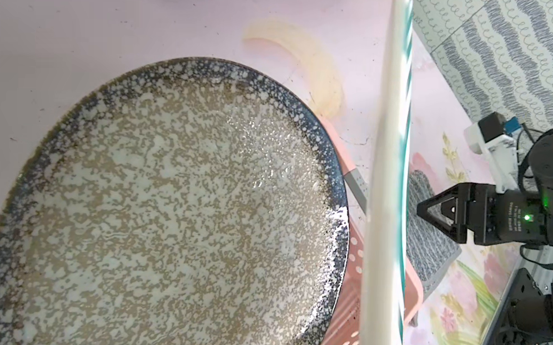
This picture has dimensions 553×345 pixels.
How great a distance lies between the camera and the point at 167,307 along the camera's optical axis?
0.932 ft

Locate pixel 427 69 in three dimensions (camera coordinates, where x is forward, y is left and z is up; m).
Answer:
(0.666, -0.285, 0.184)

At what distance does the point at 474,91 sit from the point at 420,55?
162 mm

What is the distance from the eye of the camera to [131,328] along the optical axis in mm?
271

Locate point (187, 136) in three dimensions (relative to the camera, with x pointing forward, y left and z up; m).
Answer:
(0.291, 0.059, 0.024)

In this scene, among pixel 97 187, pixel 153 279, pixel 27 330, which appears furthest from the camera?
pixel 153 279

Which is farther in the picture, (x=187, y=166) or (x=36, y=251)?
(x=187, y=166)

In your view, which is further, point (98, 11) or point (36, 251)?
point (98, 11)

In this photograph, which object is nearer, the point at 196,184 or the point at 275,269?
the point at 196,184

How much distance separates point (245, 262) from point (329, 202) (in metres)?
0.103

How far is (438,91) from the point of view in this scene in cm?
65.5

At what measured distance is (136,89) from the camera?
10.30 inches

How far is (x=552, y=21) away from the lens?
22.72 inches

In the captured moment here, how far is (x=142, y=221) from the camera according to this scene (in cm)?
27.3

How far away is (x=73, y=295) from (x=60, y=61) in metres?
0.215

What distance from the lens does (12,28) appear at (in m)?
0.378

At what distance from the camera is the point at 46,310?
0.241 meters

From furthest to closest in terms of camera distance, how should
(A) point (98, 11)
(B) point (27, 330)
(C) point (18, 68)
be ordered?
(A) point (98, 11) > (C) point (18, 68) > (B) point (27, 330)

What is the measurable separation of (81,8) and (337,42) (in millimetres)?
314

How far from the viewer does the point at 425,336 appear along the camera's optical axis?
0.429 metres

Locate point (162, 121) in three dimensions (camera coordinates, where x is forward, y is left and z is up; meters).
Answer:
(0.279, 0.071, 0.032)

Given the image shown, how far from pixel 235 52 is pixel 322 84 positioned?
0.394 ft

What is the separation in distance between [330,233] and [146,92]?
20.3 centimetres
